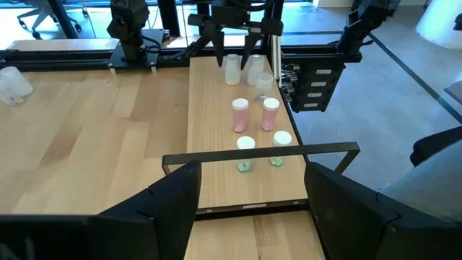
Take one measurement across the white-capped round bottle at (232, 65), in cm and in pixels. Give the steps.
Real span ≈ 6.6 cm
Edges: (232, 54), (232, 84)
Apparent span = 84 - 54 = 30 px
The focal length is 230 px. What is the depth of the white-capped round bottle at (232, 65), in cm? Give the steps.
Distance = focal length * real span / apparent span = 230 * 6.6 / 30 = 50.6 cm
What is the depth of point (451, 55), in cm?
249.0
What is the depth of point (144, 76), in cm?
62.6
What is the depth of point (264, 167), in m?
0.38
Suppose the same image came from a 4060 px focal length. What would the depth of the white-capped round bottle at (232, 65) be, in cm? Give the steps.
Distance = focal length * real span / apparent span = 4060 * 6.6 / 30 = 893.2 cm
